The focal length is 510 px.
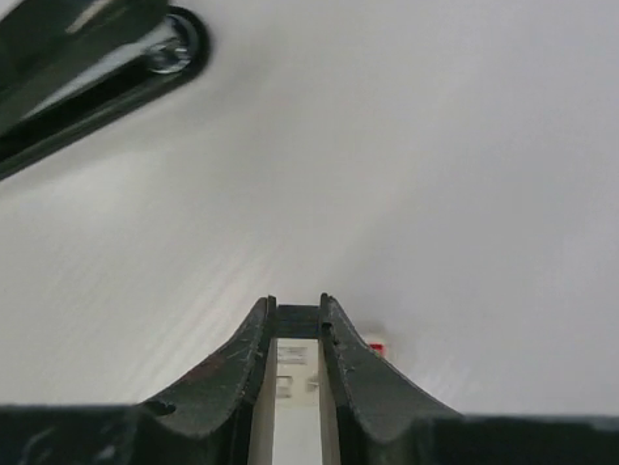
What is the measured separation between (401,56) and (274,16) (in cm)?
6.4

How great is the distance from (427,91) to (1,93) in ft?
0.592

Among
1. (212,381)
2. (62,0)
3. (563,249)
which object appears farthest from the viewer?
(563,249)

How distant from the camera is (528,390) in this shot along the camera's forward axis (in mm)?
232

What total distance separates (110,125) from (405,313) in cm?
16.6

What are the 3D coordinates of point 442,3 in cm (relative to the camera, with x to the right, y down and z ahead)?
(6.4, -11.0, 24.5)

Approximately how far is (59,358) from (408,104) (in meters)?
0.203

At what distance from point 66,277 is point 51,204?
3.5 cm

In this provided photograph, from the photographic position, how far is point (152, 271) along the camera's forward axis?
241 mm

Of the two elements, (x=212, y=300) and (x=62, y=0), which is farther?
(x=212, y=300)

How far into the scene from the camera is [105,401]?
0.777 ft

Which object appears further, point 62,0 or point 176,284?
point 176,284

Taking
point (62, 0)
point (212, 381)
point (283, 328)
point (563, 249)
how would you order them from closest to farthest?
1. point (212, 381)
2. point (283, 328)
3. point (62, 0)
4. point (563, 249)

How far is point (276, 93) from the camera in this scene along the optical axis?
245 millimetres

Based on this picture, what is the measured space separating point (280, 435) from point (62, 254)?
13.3 cm

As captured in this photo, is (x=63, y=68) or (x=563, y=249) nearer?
(x=63, y=68)

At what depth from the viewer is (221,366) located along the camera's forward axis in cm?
9.2

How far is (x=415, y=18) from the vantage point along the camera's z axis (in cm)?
24.5

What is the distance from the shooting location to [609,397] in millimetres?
230

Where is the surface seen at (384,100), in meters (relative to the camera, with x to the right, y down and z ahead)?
(0.035, -0.062, 0.243)

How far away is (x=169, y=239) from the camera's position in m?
0.241

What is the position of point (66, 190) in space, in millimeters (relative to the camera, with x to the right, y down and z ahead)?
(-116, -20, 245)

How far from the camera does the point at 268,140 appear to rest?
0.243 m
